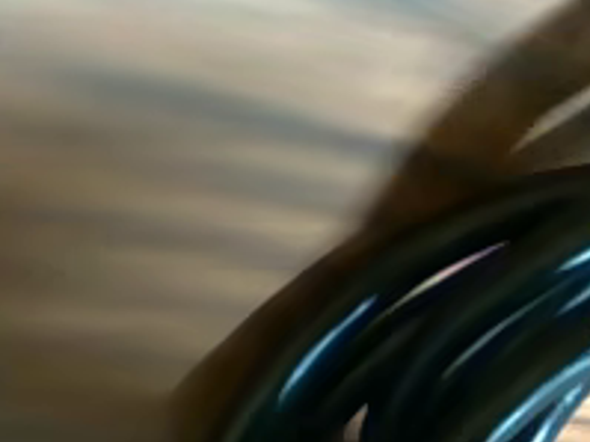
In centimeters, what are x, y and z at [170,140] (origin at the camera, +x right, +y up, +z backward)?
(-0.8, 0.6, -6.7)

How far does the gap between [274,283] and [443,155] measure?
1.7 centimetres

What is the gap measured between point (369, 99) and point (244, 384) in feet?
0.088

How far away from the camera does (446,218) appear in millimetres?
79

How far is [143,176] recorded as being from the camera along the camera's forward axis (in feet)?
0.224

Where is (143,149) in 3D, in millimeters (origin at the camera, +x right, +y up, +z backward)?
(-10, 5, -67)

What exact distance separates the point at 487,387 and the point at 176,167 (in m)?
0.031

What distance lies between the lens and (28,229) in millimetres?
67

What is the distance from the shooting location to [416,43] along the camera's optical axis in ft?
0.230

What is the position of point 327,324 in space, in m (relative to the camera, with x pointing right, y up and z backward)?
(0.003, -0.008, -0.079)

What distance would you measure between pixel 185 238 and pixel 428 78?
22mm

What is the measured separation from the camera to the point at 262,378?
3.14 inches

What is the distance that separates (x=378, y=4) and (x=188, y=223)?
0.021 metres

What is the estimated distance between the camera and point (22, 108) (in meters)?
0.062

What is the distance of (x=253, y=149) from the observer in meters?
0.070

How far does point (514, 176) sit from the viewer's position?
0.081m

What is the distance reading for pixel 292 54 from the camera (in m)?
0.067
